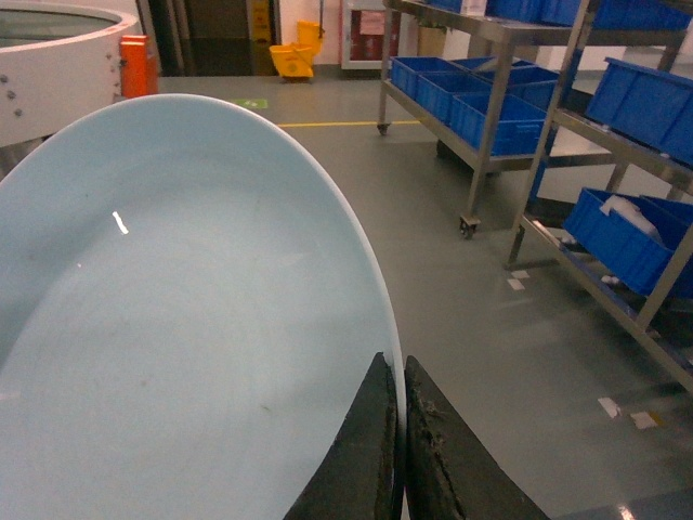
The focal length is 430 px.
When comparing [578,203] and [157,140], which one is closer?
[157,140]

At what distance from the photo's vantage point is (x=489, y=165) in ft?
6.27

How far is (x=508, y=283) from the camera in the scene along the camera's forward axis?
6.034 feet

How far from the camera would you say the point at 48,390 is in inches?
5.56

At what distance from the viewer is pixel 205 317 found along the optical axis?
0.13m

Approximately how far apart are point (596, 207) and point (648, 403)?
67.1cm

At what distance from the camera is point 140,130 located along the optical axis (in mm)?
135

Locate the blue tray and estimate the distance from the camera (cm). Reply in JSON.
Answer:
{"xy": [436, 99], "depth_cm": 234.8}

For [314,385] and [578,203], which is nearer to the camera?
[314,385]

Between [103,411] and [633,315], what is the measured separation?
4.843 ft

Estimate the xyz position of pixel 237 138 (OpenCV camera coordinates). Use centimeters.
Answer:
(-3.3, -3.7, 12.3)

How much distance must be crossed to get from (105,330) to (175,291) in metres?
0.03

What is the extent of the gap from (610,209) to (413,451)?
5.457 feet

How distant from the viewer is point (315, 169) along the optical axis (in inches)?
4.24

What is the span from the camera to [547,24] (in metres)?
1.90

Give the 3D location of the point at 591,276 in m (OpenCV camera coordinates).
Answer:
(0.794, 0.025, 1.432)

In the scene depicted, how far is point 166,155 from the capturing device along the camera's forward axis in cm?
13.9

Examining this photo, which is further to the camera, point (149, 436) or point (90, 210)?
point (90, 210)
